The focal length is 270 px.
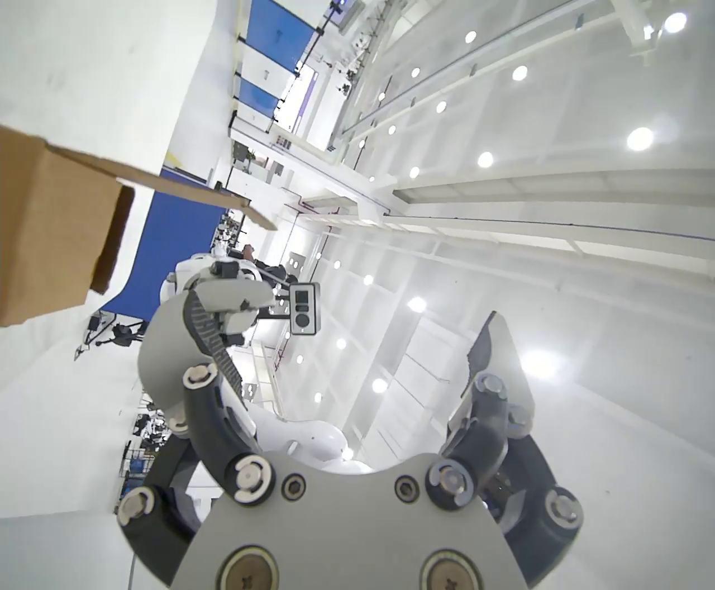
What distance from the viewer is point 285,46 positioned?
3.752m

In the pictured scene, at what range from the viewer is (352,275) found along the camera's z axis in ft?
33.061

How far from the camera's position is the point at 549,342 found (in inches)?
246.04

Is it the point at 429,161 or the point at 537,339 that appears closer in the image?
the point at 537,339

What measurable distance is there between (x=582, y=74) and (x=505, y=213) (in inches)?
128.59

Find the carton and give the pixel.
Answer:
[51, 234]

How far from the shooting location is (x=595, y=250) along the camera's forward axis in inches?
175.53

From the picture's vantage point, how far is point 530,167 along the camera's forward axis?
220.02 inches

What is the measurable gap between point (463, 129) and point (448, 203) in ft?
7.149

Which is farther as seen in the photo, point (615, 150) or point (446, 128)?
point (446, 128)

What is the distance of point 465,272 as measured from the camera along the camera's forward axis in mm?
8600

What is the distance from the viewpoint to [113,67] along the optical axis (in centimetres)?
24.4

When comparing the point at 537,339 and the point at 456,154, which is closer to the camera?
the point at 537,339

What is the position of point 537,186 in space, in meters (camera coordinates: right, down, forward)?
(4.238, -2.595, 5.772)

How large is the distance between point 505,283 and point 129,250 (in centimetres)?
838.6

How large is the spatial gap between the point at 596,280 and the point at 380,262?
6.143 m

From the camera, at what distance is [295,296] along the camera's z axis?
33.2 centimetres

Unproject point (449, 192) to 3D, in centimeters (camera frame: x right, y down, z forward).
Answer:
(302.2, -327.3, 787.0)
